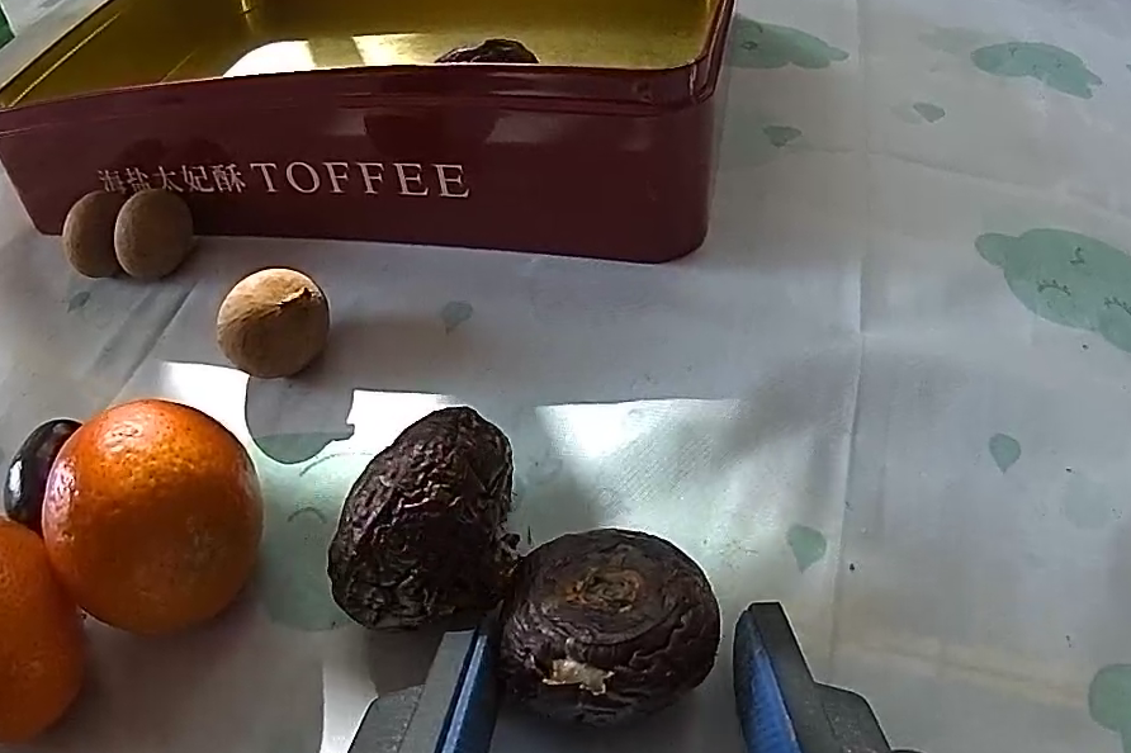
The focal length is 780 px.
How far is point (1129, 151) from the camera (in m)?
0.227
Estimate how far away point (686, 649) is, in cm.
10.7
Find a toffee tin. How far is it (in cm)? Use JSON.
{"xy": [415, 189], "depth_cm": 17.6}
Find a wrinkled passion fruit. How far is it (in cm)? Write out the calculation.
Location: (610, 623)
Edge pixels: (501, 619), (721, 636)
Size in the image = sqrt((721 - 501)^2 + (636 - 619)^2) = 221 px
True size: about 3.2 cm
Distance from the camera = focal length * true size / size in the image = 780 * 3.2 / 221 = 11.3 cm
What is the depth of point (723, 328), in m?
0.172
